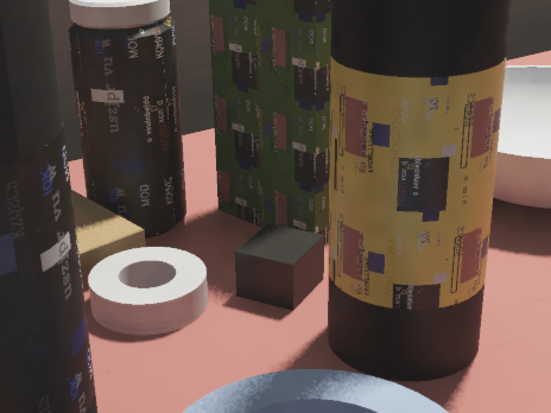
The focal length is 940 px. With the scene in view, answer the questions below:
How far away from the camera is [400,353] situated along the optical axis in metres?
0.446

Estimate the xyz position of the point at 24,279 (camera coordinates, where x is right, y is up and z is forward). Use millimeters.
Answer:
(-86, -25, 317)

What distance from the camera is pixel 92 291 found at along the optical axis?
0.498 meters

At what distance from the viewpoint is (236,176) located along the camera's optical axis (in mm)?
605

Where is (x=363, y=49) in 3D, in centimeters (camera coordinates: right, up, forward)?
(3.6, 6.5, 39.4)

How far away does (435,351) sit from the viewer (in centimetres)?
44.7

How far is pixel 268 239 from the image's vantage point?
20.75 inches

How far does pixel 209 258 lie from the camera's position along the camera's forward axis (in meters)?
0.568

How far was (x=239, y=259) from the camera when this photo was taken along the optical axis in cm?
51.5

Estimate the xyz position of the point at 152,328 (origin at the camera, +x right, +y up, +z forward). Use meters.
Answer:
(-0.065, -0.064, 0.489)

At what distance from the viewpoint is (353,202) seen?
0.426 m

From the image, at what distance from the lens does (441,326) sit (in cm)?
44.1
